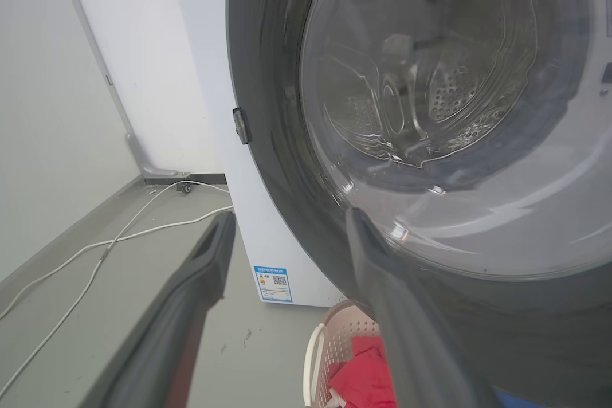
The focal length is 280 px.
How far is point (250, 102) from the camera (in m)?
0.35
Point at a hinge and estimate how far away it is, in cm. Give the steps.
Pixel: (238, 113)
Edge pixels: (237, 107), (246, 143)
Size in pixels = √((246 - 237)² + (143 - 107)²) = 37 px
Actual size ≈ 4.8 cm
Distance from the camera = focal length × actual size / size in pixels = 280 × 4.8 / 37 = 36.3 cm
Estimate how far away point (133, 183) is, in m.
1.16
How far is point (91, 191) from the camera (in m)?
0.98
